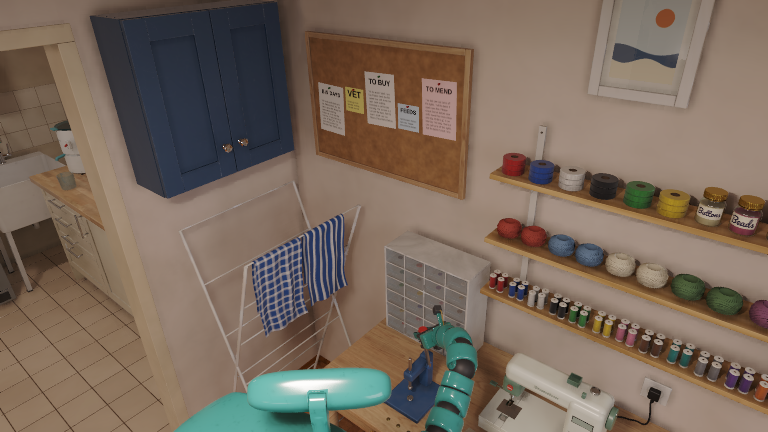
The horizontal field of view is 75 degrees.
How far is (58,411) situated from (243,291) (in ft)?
6.08

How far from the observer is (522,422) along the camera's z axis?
169.9 centimetres

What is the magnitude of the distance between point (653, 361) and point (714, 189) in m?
0.55

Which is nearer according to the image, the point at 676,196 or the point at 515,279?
the point at 676,196

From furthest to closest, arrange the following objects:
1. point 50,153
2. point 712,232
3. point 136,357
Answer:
point 50,153 → point 136,357 → point 712,232

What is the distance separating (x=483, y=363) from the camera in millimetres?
2024

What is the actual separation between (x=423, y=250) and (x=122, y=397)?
2.12 m

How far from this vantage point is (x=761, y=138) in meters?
1.25

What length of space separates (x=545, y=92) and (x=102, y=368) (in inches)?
120.15

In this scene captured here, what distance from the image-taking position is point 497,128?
1.71 m

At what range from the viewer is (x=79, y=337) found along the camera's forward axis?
11.074 ft

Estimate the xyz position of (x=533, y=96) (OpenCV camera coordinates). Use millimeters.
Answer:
(473, -378, 1583)

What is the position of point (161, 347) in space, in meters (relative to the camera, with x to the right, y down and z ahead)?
(-0.977, 0.578, 2.198)

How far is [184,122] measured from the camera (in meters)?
1.75

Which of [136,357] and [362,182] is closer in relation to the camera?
[362,182]

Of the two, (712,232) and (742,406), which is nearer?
(712,232)

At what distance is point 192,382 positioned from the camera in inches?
94.47

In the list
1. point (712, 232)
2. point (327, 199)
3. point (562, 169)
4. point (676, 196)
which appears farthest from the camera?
point (327, 199)

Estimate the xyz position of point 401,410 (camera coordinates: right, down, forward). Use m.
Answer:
(0.063, 0.702, 1.806)

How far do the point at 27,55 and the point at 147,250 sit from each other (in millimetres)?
2942

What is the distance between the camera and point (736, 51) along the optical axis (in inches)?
47.70

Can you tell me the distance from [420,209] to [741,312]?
44.59 inches

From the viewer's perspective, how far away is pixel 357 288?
258.6cm
